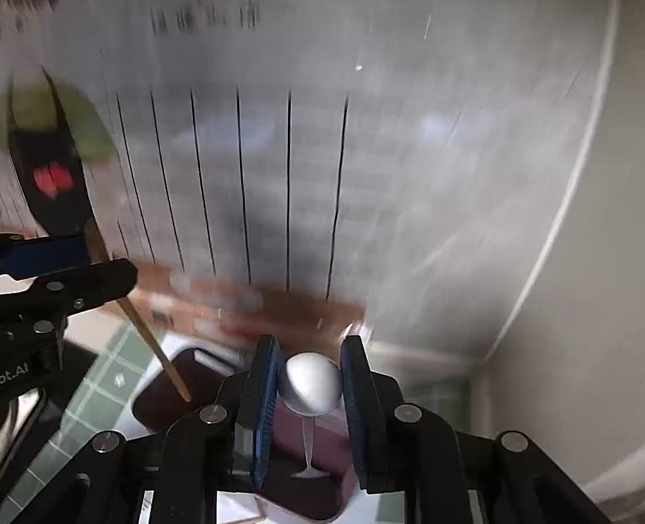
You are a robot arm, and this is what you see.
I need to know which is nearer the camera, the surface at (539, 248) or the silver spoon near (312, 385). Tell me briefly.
Closer: the silver spoon near (312, 385)
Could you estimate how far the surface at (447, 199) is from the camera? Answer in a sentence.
I'd estimate 10.3 inches.
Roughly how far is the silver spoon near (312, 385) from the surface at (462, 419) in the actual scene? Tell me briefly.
Close to 12.1 inches.
